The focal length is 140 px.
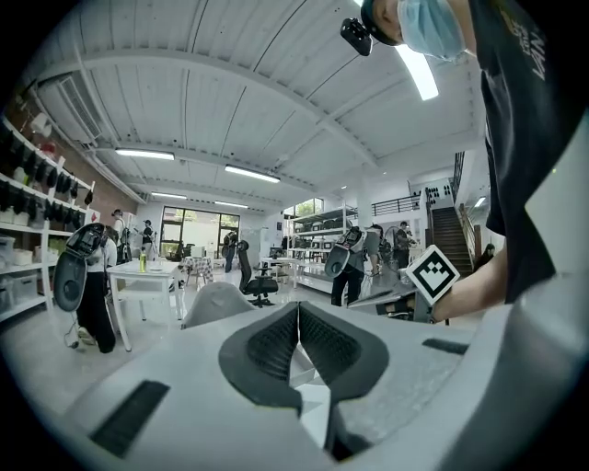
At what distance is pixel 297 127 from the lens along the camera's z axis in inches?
75.70

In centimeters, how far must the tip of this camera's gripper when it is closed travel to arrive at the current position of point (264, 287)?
201.1

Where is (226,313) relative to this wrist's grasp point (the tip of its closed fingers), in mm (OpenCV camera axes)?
(-491, 499, 726)

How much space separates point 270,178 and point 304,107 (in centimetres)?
170.0

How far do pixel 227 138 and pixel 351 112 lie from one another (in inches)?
82.71

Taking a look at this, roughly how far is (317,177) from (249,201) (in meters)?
2.535

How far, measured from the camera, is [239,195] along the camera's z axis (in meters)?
4.618

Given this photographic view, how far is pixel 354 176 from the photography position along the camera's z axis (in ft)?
9.928

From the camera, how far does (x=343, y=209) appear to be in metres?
2.653

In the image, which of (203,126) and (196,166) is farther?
(196,166)

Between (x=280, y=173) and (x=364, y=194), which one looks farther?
(x=280, y=173)

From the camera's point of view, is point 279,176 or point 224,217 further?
point 224,217

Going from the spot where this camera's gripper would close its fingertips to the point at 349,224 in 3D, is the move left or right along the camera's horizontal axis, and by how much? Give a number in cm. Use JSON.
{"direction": "right", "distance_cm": 107.6}

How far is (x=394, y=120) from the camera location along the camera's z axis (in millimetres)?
1481

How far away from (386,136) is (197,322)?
3332 mm

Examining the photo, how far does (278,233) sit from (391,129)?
4323 mm

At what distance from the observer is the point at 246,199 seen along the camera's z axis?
4.701 m

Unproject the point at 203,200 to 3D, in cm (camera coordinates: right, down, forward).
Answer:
(-338.8, -125.8, 449.0)

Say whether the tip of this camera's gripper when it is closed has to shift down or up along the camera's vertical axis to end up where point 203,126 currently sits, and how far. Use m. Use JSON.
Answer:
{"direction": "up", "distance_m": 1.844}

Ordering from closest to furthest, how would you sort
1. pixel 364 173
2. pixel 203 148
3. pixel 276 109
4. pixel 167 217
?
pixel 276 109 → pixel 203 148 → pixel 364 173 → pixel 167 217

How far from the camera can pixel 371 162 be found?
2417 millimetres

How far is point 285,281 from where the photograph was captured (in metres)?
3.858

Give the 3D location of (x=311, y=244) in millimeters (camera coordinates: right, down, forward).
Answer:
(391, 256, 3542)

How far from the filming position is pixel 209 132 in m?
1.873

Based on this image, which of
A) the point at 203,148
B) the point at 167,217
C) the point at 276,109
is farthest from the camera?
the point at 167,217

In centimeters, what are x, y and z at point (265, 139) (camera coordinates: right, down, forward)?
(-55.5, -171.8, 220.0)

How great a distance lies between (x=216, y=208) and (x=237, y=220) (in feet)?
3.024
